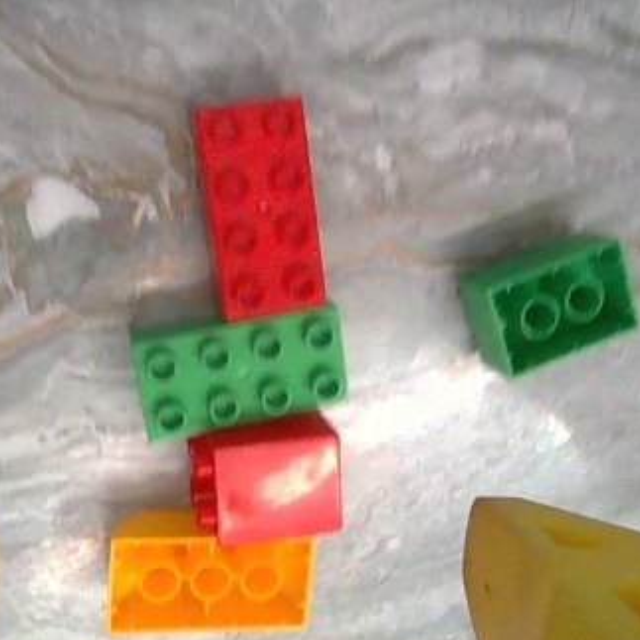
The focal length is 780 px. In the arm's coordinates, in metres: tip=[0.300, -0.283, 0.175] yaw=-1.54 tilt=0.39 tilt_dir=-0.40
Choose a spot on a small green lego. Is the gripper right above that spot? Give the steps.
Small green lego: pixel (545, 302)
Going straight down, the gripper lands at: (145, 318)
Offset right in the picture ≈ 0.125 m
Offset up in the picture ≈ 0.004 m
Picture right, in the arm's axes = (cos(yaw), sin(yaw)) = (cos(-1.54), sin(-1.54)) = (0.031, -1.000)
Picture up, in the arm's axes = (-sin(yaw), cos(yaw)) = (1.000, 0.031)
Move = offset right * picture right + offset up * picture up = 0.125 * (0.031, -1.000) + 0.004 * (1.000, 0.031) = (0.008, -0.125) m
Target = tip + move = (0.300, -0.283) + (0.008, -0.125) = (0.308, -0.408) m
Length of the move = sqrt(0.008^2 + (-0.125)^2) = 0.125 m
Lined up (within 0.02 m)? 0.125 >= 0.02, so no
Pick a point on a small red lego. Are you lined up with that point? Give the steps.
Small red lego: pixel (266, 480)
Going straight down, the gripper lands at: (145, 318)
Offset right in the picture ≈ 0.034 m
Offset up in the picture ≈ -0.045 m
Picture right, in the arm's axes = (cos(yaw), sin(yaw)) = (cos(-1.54), sin(-1.54)) = (0.031, -1.000)
Picture up, in the arm's axes = (-sin(yaw), cos(yaw)) = (1.000, 0.031)
Move = offset right * picture right + offset up * picture up = 0.034 * (0.031, -1.000) + (-0.045) * (1.000, 0.031) = (-0.044, -0.035) m
Target = tip + move = (0.300, -0.283) + (-0.044, -0.035) = (0.256, -0.318) m
Length of the move = sqrt((-0.044)^2 + (-0.035)^2) = 0.056 m
Lined up (within 0.02 m)? 0.056 >= 0.02, so no
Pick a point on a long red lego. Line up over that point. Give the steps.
Long red lego: pixel (252, 203)
Going straight down, the gripper lands at: (145, 318)
Offset right in the picture ≈ 0.031 m
Offset up in the picture ≈ 0.036 m
Picture right, in the arm's axes = (cos(yaw), sin(yaw)) = (cos(-1.54), sin(-1.54)) = (0.031, -1.000)
Picture up, in the arm's axes = (-sin(yaw), cos(yaw)) = (1.000, 0.031)
Move = offset right * picture right + offset up * picture up = 0.031 * (0.031, -1.000) + 0.036 * (1.000, 0.031) = (0.037, -0.030) m
Target = tip + move = (0.300, -0.283) + (0.037, -0.030) = (0.337, -0.313) m
Length of the move = sqrt(0.037^2 + (-0.030)^2) = 0.048 m
Lined up before the move (within 0.02 m)? 0.048 >= 0.02, so no
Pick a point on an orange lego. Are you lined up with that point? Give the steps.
Orange lego: pixel (211, 583)
Going straight down, the gripper lands at: (145, 318)
Offset right in the picture ≈ 0.018 m
Offset up in the picture ≈ -0.083 m
Picture right, in the arm's axes = (cos(yaw), sin(yaw)) = (cos(-1.54), sin(-1.54)) = (0.031, -1.000)
Picture up, in the arm's axes = (-sin(yaw), cos(yaw)) = (1.000, 0.031)
Move = offset right * picture right + offset up * picture up = 0.018 * (0.031, -1.000) + (-0.083) * (1.000, 0.031) = (-0.082, -0.021) m
Target = tip + move = (0.300, -0.283) + (-0.082, -0.021) = (0.218, -0.304) m
Length of the move = sqrt((-0.082)^2 + (-0.021)^2) = 0.085 m
Lined up (within 0.02 m)? 0.085 >= 0.02, so no
